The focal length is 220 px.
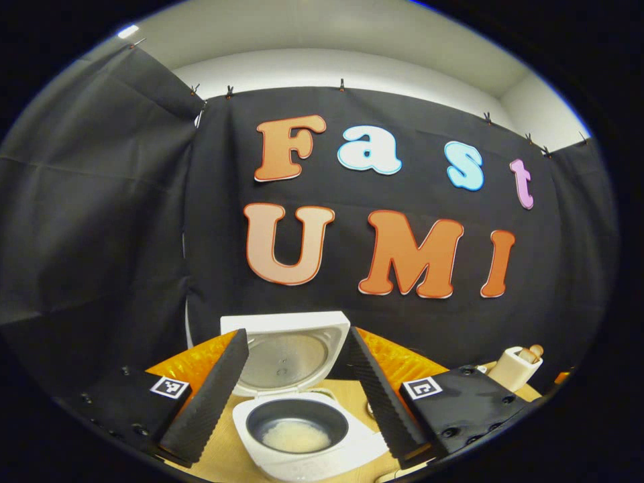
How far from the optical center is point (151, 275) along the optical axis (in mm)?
588

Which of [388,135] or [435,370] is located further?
[388,135]

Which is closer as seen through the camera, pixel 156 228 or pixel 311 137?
pixel 156 228

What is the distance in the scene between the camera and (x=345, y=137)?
2.472 ft

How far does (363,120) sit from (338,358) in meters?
1.081

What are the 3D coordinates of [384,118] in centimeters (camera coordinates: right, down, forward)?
(28.1, -59.0, 74.9)

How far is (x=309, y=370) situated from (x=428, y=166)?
849 mm

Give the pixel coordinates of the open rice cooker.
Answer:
(304,436)

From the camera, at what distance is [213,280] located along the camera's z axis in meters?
0.788

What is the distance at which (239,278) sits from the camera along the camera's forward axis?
79.7cm

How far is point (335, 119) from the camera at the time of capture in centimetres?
76.8

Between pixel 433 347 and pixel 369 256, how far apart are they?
51.1cm

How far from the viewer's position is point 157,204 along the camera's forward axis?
0.621 meters

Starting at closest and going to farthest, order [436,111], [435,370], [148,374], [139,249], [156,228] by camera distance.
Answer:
[148,374] < [435,370] < [139,249] < [156,228] < [436,111]

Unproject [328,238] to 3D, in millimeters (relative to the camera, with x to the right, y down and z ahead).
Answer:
(22, -12, 732)

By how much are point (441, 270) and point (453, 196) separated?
31.9cm

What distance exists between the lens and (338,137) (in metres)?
0.758

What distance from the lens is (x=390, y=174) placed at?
28.79 inches
